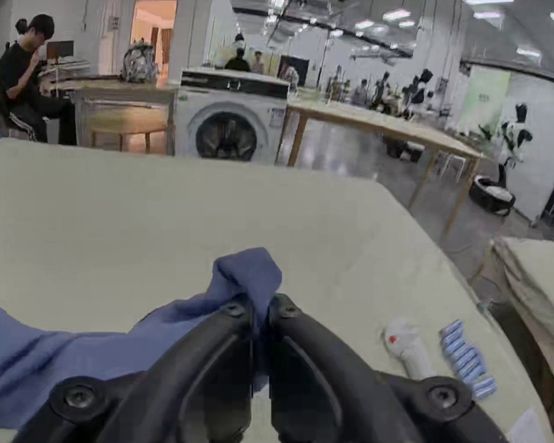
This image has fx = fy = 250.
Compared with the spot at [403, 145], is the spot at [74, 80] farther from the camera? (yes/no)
No
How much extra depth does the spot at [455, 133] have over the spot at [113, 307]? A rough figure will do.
~3.4 metres
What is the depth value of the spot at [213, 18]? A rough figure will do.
~4.7 metres
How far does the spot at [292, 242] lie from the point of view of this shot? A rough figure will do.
~0.6 metres
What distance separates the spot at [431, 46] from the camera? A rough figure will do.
~4.3 metres
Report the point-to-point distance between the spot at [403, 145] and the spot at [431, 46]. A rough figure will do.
~3.5 metres
